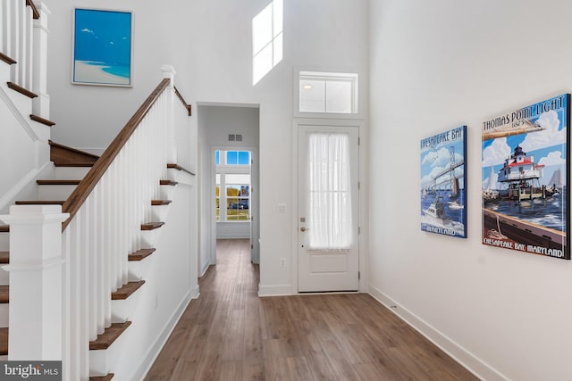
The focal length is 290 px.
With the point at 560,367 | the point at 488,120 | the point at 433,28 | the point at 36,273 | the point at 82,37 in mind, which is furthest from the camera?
the point at 82,37

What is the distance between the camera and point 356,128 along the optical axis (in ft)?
13.6

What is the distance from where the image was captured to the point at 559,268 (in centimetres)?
166

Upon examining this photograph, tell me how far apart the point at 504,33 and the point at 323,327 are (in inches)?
116

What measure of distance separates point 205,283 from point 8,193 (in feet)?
9.48

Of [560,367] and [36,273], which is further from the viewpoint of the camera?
[560,367]

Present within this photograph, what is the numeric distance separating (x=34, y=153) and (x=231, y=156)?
22.2 feet

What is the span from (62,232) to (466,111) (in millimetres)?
2823

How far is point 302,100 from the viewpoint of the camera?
415cm

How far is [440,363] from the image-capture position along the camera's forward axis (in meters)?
2.35

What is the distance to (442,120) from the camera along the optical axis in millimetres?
2633

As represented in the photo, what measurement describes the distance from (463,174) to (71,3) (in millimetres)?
4905

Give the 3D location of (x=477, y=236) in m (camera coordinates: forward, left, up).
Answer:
(2.24, -1.49, -0.35)

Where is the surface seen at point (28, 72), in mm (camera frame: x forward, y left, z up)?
(2467, 2210, 1011)

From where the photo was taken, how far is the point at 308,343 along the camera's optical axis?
2676 mm

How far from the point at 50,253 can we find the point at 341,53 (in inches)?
160

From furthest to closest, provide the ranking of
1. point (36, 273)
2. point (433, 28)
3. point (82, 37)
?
point (82, 37), point (433, 28), point (36, 273)

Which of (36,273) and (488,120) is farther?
(488,120)

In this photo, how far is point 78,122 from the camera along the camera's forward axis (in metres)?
3.72

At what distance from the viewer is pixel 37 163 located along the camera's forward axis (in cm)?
251

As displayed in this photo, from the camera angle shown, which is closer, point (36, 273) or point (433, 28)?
point (36, 273)

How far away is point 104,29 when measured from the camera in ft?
12.2

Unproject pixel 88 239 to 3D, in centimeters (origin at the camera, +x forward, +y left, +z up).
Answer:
(149, 103, -25)
